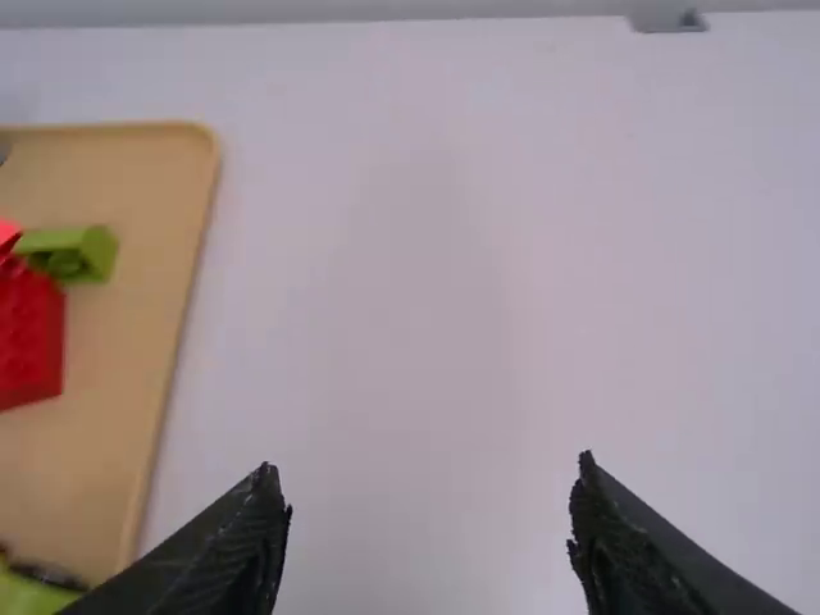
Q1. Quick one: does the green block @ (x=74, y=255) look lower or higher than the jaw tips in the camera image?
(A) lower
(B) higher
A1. (B) higher

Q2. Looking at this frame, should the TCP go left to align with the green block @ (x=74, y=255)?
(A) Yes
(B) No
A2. (A) Yes

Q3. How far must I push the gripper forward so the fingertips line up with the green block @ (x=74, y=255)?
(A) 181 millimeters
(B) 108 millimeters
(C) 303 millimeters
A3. (A) 181 millimeters

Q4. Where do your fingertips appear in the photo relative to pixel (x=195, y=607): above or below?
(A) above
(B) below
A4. (A) above

